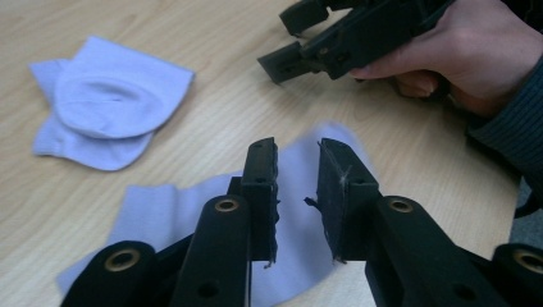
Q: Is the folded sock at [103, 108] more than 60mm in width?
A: yep
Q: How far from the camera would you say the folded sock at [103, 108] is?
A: roughly 18.6cm
